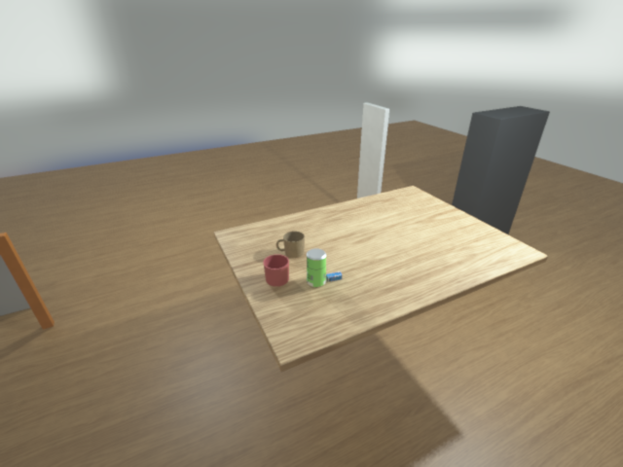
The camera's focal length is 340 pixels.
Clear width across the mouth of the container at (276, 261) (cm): 8
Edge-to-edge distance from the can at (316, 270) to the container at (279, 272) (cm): 6
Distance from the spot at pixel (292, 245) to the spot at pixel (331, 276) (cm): 20
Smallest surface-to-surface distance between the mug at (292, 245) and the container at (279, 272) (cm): 9
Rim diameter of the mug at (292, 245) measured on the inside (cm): 8
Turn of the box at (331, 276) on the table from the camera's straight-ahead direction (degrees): 74
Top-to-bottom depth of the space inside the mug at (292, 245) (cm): 7
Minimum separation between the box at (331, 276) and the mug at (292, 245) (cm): 16
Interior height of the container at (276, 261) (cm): 7
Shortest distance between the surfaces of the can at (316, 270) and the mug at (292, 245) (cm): 13
